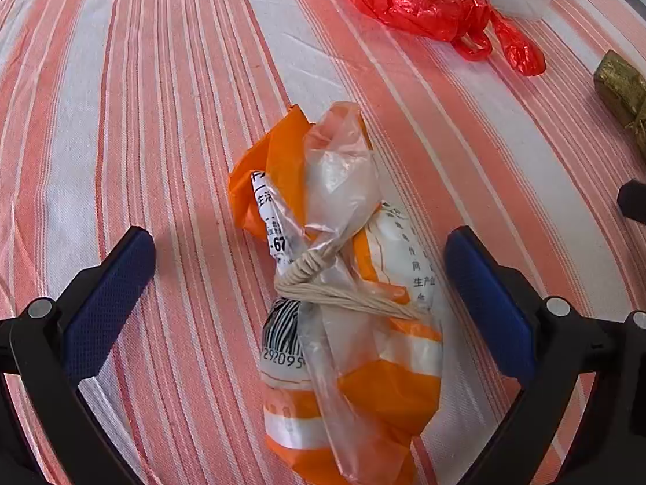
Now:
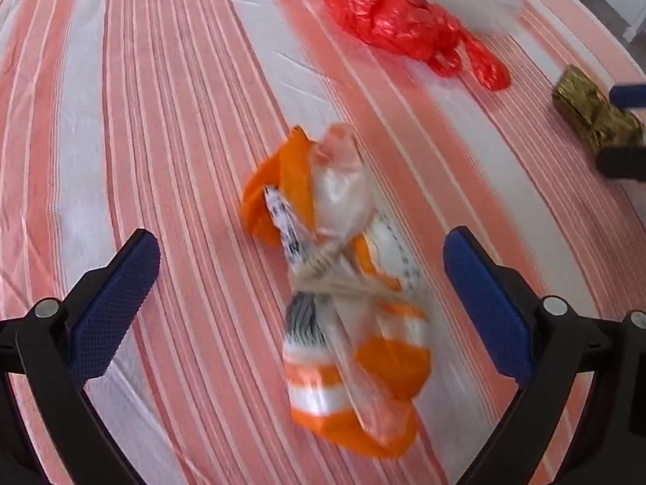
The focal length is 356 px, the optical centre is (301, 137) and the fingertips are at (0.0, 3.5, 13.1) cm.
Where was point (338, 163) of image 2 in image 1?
[338, 146]
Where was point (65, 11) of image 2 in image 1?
[76, 2]
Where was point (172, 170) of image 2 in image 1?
[164, 158]
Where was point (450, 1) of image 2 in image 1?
out of view
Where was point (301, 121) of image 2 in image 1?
[304, 103]
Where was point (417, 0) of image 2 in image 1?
out of view
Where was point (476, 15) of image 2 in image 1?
out of view
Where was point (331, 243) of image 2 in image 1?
[323, 240]
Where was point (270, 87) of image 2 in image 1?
[277, 71]
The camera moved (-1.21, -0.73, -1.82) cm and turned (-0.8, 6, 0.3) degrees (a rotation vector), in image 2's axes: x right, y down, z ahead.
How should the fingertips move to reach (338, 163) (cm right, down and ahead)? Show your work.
Match in image 1: (338, 146)
Lens distortion: small
Corrected for the turn = (338, 146) rotated by (0.8, -6, -0.3) degrees = (301, 141)
Disparity in x = 301 - 338 = -37 px
Pixels from centre = 301 - 301 = 0 px
Depth = (focal length × move right - pixels from centre × move ahead) / disparity = (356 × (-1.21) - 0 × (-1.82)) / (-37) = (-430.76 - 0) / (-37) = -430.76 / (-37) = 11.6 cm
Right of the camera = (x - centre x) × depth / focal length = (338 - 301) × 11.6 / 356 = 1.2 cm
Down from the camera = (y - centre y) × depth / focal length = (163 - 137) × 11.6 / 356 = 0.8 cm
From the fingertips = (right, down, depth) - fingertips = (1.2, 0.8, 11.6) - (0.0, 3.5, 13.1) = (1.2, -2.7, -1.5) cm
If I closed now, would that point be between the fingertips? no
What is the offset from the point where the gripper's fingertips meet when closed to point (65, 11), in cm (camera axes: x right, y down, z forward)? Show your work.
Match in image 1: (76, 2)
Lens distortion: large, but it has little effect on this depth
Corrected for the turn = (76, 2) rotated by (0.8, -6, -0.3) degrees = (18, -13)
Disparity in x = 18 - 65 = -47 px
Pixels from centre = 18 - 301 = -283 px
Depth = (focal length × move right - pixels from centre × move ahead) / disparity = (356 × (-1.21) - (-283) × (-1.82)) / (-47) = (-430.76 - 515.06) / (-47) = -945.82 / (-47) = 20.1 cm
Right of the camera ≈ -16.8 cm
Down from the camera ≈ -9.0 cm
From the fingertips = (right, down, depth) - fingertips = (-16.8, -9.0, 20.1) - (0.0, 3.5, 13.1) = (-16.8, -12.5, 7.0) cm
If I closed now, would that point be between the fingertips? no
